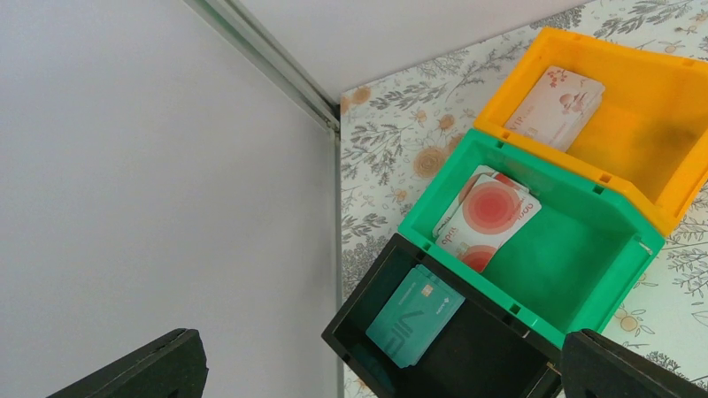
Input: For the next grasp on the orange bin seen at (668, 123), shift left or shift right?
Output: My answer: right.
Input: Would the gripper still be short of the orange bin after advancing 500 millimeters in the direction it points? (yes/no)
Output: no
